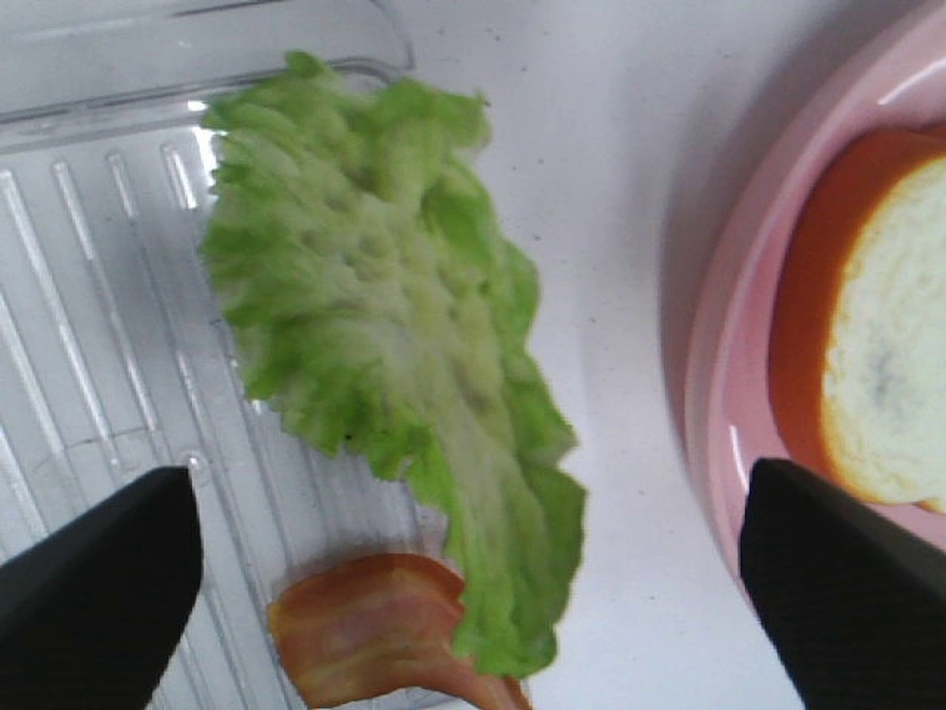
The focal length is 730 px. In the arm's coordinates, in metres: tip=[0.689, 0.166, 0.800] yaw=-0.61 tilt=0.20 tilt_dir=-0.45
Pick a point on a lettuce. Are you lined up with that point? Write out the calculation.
Lettuce: at (392, 383)
Going straight down, the gripper lands at: (469, 514)
Error right in the image ≈ -0.007 m
Error up in the image ≈ 0.003 m
Image right, in the arm's axes = (cos(yaw), sin(yaw)) = (cos(-0.61), sin(-0.61)) = (0.820, -0.573)
Image up, in the arm's axes = (-sin(yaw), cos(yaw)) = (0.573, 0.820)
Move = error right · image right + error up · image up = -0.007 · (0.820, -0.573) + 0.003 · (0.573, 0.820) = (-0.004, 0.006) m
New position = tip + move = (0.689, 0.166) + (-0.004, 0.006) = (0.685, 0.172) m
Distance to move = √((-0.004)² + 0.006²) = 0.007 m
Lined up (within 0.02 m)? 0.007 < 0.02, so yes
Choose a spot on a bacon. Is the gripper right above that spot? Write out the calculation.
Bacon: at (377, 644)
Going straight down, the gripper lands at: (469, 514)
Error right in the image ≈ -0.011 m
Error up in the image ≈ -0.078 m
Image right, in the arm's axes = (cos(yaw), sin(yaw)) = (cos(-0.61), sin(-0.61)) = (0.820, -0.573)
Image up, in the arm's axes = (-sin(yaw), cos(yaw)) = (0.573, 0.820)
Move = error right · image right + error up · image up = -0.011 · (0.820, -0.573) + (-0.078) · (0.573, 0.820) = (-0.054, -0.058) m
New position = tip + move = (0.689, 0.166) + (-0.054, -0.058) = (0.635, 0.108) m
Distance to move = √((-0.054)² + (-0.058)²) = 0.079 m
Lined up (within 0.02 m)? 0.079 ≥ 0.02, so no
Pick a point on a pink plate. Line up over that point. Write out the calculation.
Pink plate: at (726, 429)
Going straight down, the gripper lands at: (469, 514)
Error right in the image ≈ 0.080 m
Error up in the image ≈ -0.016 m (as if seen from straight overhead; perspective puts the point's pixel above the landing spot)
Image right, in the arm's axes = (cos(yaw), sin(yaw)) = (cos(-0.61), sin(-0.61)) = (0.820, -0.573)
Image up, in the arm's axes = (-sin(yaw), cos(yaw)) = (0.573, 0.820)
Move = error right · image right + error up · image up = 0.080 · (0.820, -0.573) + (-0.016) · (0.573, 0.820) = (0.056, -0.059) m
New position = tip + move = (0.689, 0.166) + (0.056, -0.059) = (0.745, 0.107) m
Distance to move = √(0.056² + (-0.059)²) = 0.081 m
Lined up to begin with (within 0.02 m)? 0.081 ≥ 0.02, so no
